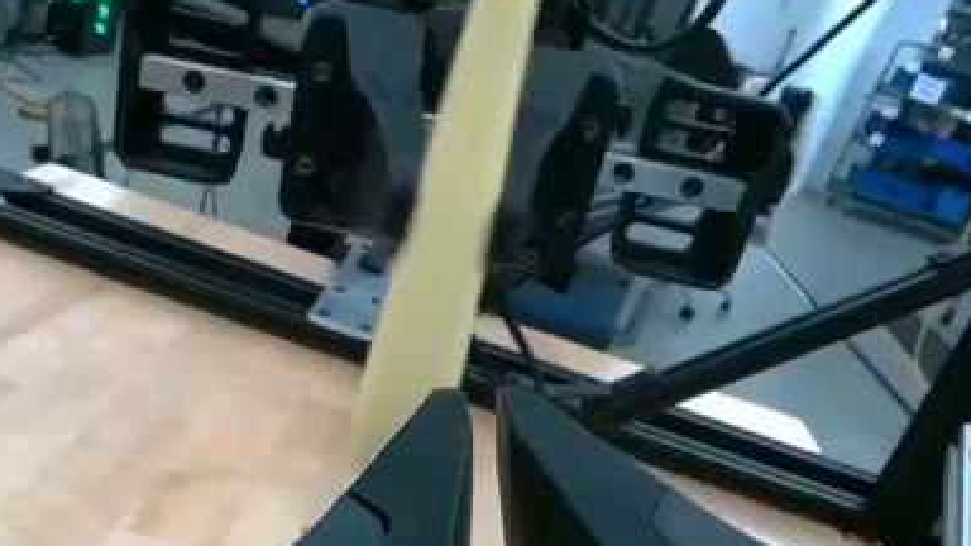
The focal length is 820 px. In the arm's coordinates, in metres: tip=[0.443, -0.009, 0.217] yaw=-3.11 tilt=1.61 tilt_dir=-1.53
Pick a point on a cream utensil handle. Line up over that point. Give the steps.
Cream utensil handle: at (443, 211)
Spot straight below the gripper: below the picture
Error right in the picture ≈ -0.006 m
Error up in the picture ≈ 0.054 m
Picture right, in the arm's axes = (cos(yaw), sin(yaw)) = (cos(-3.11), sin(-3.11)) = (-1.000, -0.032)
Picture up, in the arm's axes = (-sin(yaw), cos(yaw)) = (0.032, -1.000)
Move = error right × picture right + error up × picture up = -0.006 × (-1.000, -0.032) + 0.054 × (0.032, -1.000) = (0.008, -0.054) m
Goal = tip + move = (0.443, -0.009) + (0.008, -0.054) = (0.451, -0.063) m
Length of the move = √(0.008² + (-0.054)²) = 0.055 m
Lined up to begin with (within 0.02 m)? 0.055 ≥ 0.02, so no
